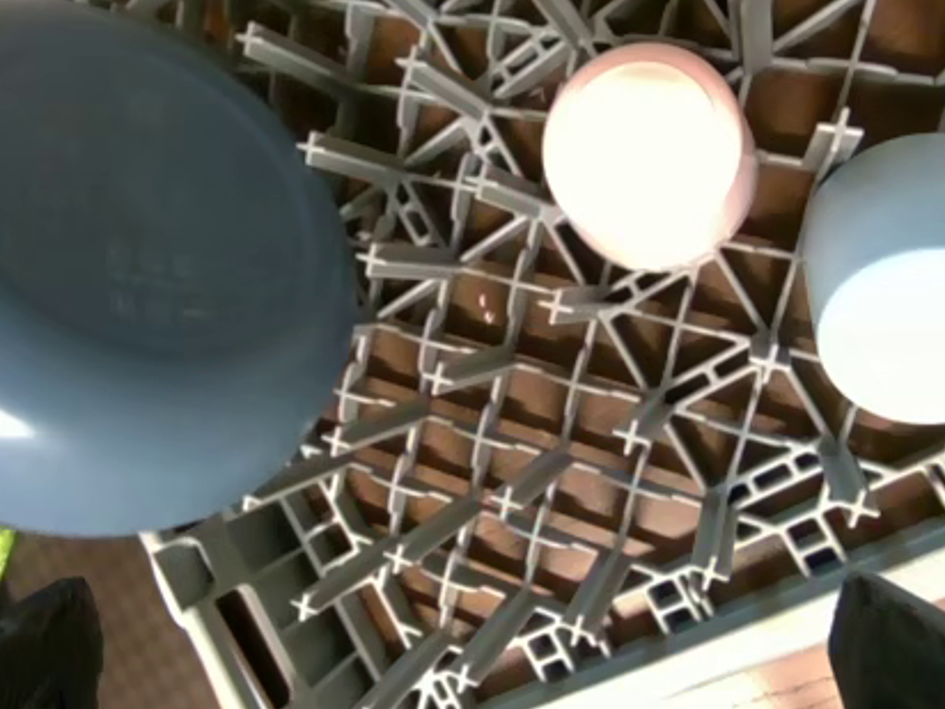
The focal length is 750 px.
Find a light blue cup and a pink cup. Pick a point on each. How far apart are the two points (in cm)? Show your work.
Light blue cup: pixel (925, 278), depth ~ 20.2 cm
Pink cup: pixel (650, 152), depth ~ 21.5 cm
Difference across the image ~ 8.2 cm
Depth difference = 21.5 - 20.2 = 1.3 cm
Total distance = sqrt(difference across the image**2 + depth difference**2) = sqrt(8.2**2 + 1.3**2) = 8.3 cm
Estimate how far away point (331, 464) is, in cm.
37.7
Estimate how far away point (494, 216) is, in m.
0.355
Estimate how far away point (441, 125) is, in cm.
35.9
